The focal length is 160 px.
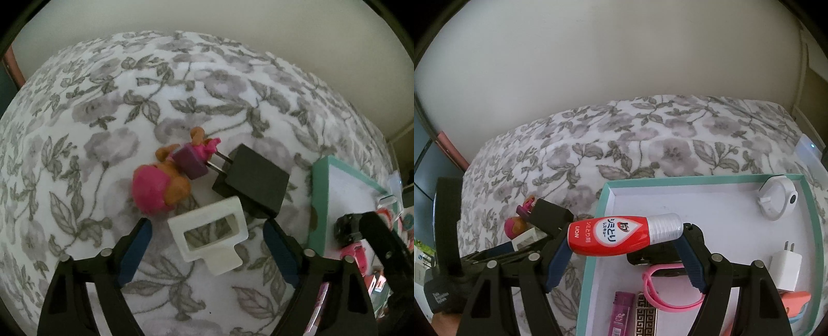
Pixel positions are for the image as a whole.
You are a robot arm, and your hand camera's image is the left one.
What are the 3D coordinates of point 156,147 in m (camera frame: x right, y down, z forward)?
(-0.048, -0.029, 0.144)

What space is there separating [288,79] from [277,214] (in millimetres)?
246

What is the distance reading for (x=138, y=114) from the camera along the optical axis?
0.154m

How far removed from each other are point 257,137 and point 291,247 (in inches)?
4.68

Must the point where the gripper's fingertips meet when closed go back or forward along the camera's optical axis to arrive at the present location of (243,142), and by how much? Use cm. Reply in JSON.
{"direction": "forward", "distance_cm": 2.6}

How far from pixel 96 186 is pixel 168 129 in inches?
3.60

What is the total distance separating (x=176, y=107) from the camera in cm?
16.2

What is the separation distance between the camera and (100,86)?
0.549 feet

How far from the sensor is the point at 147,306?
9.6 centimetres

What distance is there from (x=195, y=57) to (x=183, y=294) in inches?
12.10

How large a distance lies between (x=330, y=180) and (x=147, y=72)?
0.286 metres

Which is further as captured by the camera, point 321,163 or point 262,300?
point 321,163

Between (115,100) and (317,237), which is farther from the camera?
(115,100)

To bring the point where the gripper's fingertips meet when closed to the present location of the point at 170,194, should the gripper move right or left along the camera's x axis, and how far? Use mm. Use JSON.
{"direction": "left", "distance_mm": 22}

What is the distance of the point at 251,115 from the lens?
0.169m

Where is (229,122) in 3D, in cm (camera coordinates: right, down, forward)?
(2.5, -5.9, 16.2)

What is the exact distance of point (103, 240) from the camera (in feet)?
0.360

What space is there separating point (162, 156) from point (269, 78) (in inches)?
8.30

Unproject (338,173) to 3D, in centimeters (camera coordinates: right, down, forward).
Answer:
(16.6, -0.6, 14.9)

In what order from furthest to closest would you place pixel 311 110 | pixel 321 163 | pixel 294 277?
pixel 311 110, pixel 321 163, pixel 294 277

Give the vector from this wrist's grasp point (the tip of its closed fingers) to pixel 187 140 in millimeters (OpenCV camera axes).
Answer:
(-18, -71, 20)

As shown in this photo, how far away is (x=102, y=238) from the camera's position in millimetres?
110

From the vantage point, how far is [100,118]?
148 mm

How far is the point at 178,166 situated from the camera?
11.3 centimetres

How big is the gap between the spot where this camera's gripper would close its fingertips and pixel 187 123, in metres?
0.096

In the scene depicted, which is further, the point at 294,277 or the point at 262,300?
the point at 262,300

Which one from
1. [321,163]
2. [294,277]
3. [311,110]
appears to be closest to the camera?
[294,277]
